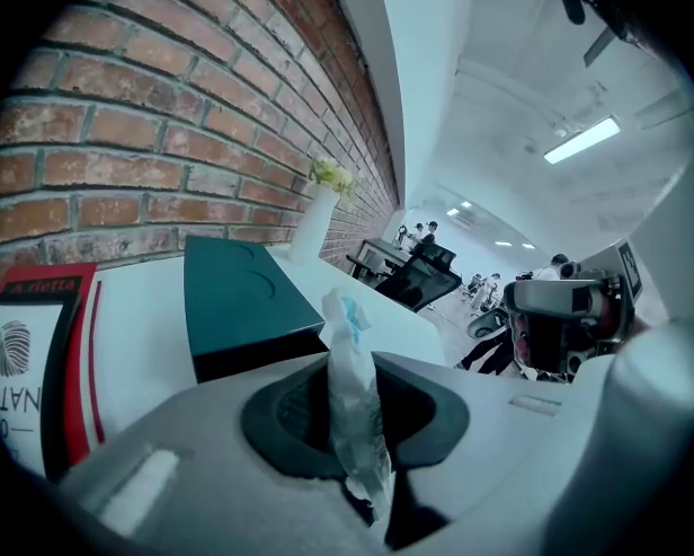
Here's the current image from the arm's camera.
If I'm looking through this camera, how far away is the point at [396, 293] (m)?
Answer: 1.4
Can you see whether the point at [195, 210] or the point at [415, 166] is farther from the camera?
Answer: point at [415, 166]
The point at [380, 195] — depth (m)?
Answer: 1.4
